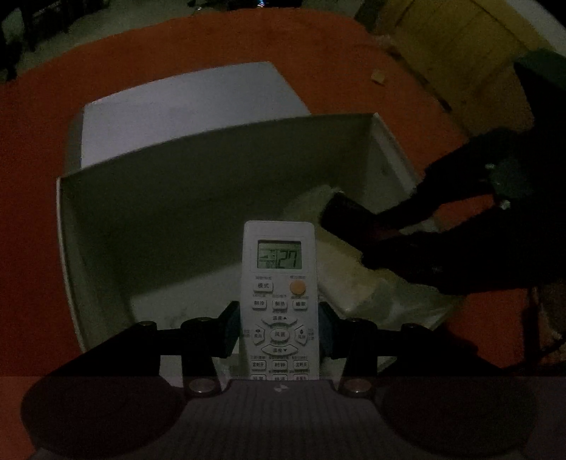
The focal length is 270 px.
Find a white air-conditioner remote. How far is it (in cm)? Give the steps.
Location: (279, 283)
Edges: (239, 301), (318, 300)
Size in pixels = √((318 - 239)² + (301 - 300)²) = 79 px
Actual size ≈ 4.1 cm
Distance from the camera = focal length · actual size / size in pixels = 270 · 4.1 / 79 = 14.0 cm
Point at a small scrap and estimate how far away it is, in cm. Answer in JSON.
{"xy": [379, 76], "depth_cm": 52.9}
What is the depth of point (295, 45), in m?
0.497
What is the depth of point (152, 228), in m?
0.278
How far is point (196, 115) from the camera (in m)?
0.333
